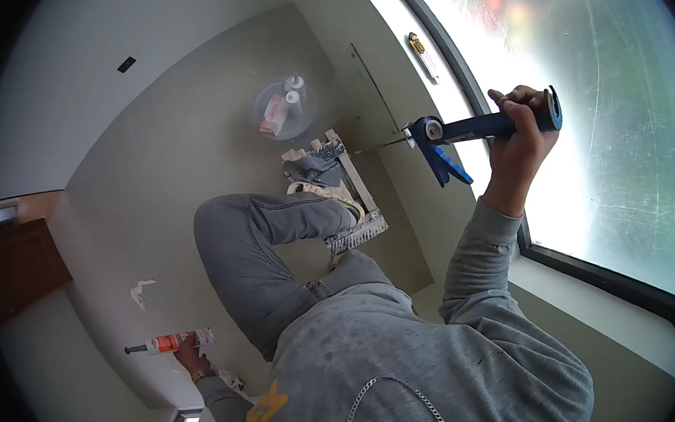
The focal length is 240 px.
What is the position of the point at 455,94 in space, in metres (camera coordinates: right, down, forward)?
(0.334, -0.337, 0.583)

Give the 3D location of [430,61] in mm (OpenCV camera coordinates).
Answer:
(257, -426, 557)

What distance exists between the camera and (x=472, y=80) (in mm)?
547

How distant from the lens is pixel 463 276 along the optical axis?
1.041 ft

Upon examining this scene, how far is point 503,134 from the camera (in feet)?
0.860

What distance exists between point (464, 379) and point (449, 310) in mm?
186

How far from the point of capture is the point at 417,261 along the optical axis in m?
1.509

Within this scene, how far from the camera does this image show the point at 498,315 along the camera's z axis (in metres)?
0.228

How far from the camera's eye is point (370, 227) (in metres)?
0.937

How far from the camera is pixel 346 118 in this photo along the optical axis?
128.7 centimetres

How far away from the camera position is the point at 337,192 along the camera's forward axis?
915mm

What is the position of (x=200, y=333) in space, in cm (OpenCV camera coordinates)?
(-40.3, 34.9, 55.7)

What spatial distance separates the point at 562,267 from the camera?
1.540 ft

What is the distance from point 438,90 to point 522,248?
1.931ft

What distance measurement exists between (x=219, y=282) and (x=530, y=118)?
590mm

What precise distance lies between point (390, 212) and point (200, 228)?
1.228m

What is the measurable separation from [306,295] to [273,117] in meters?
0.758

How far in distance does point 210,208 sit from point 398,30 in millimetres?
695
